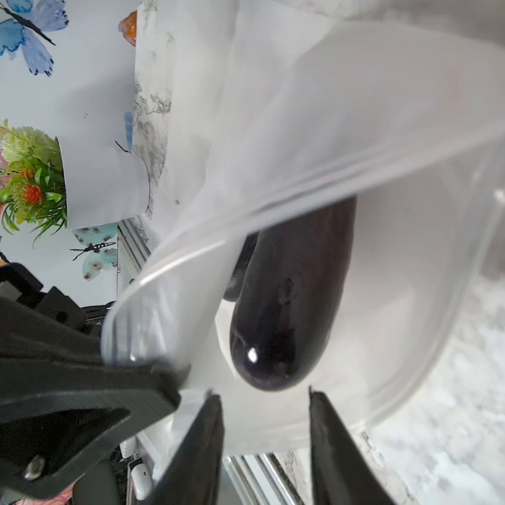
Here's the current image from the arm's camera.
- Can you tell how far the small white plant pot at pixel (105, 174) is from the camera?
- 40.5 cm from the camera.
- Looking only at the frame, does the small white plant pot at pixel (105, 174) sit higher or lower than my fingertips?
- The small white plant pot at pixel (105, 174) is higher in the frame.
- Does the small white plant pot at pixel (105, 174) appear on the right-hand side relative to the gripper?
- no
